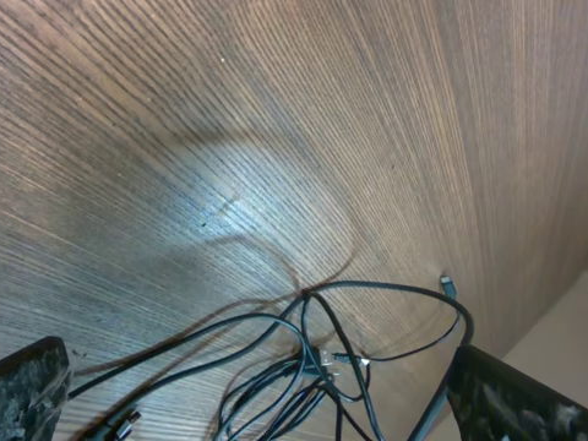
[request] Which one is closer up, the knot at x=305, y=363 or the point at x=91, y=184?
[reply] point at x=91, y=184
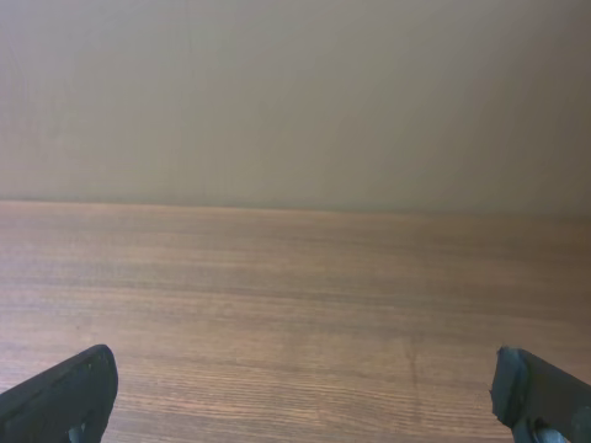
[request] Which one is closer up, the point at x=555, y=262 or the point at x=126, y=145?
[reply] point at x=555, y=262
